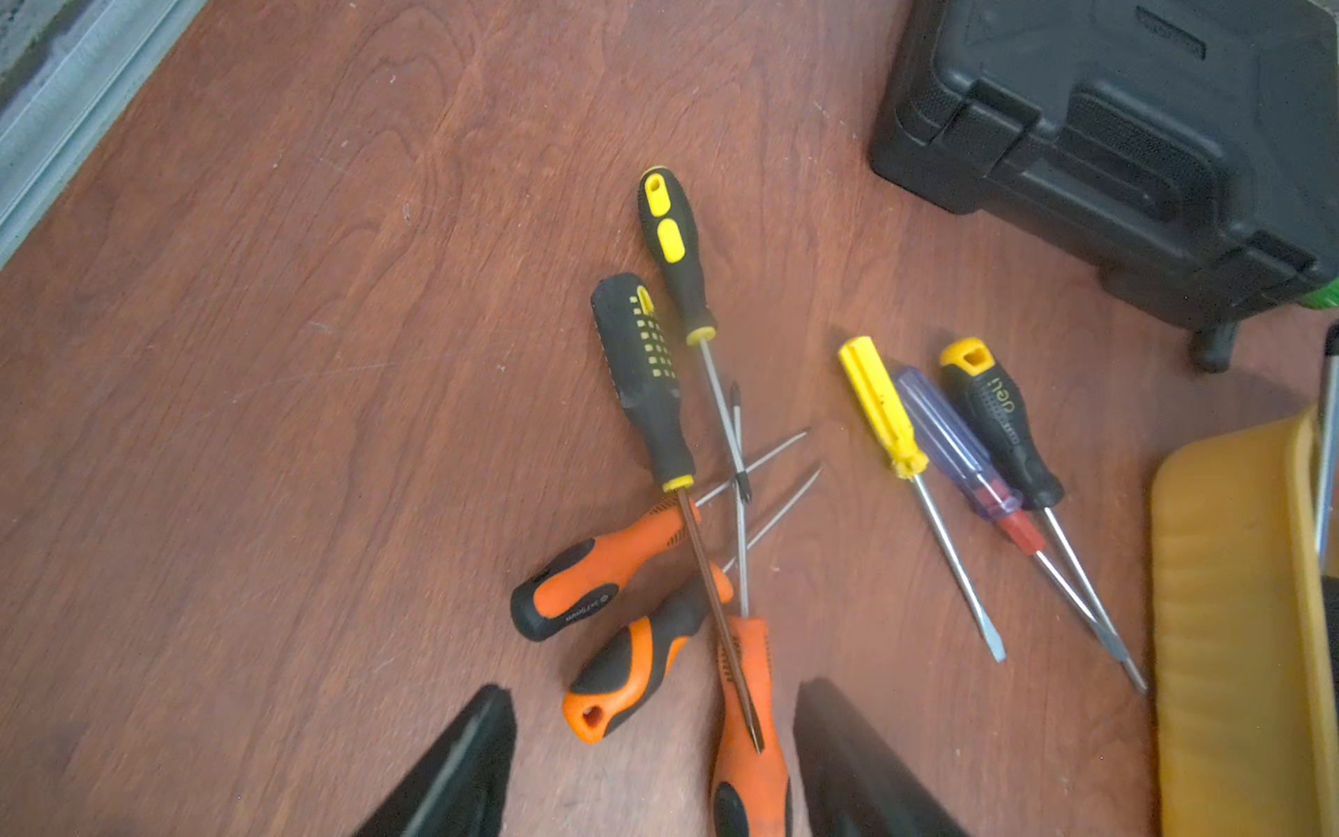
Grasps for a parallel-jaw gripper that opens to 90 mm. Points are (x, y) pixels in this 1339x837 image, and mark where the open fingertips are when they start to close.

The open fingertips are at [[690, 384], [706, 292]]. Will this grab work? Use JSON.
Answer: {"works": false, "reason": "finger_hits_object"}

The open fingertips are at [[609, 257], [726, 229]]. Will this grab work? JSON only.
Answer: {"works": true}

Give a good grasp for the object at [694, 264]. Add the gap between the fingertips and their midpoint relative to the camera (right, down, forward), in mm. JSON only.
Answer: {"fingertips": [[664, 351], [732, 333]], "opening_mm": 36, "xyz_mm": [19, -40, 230]}

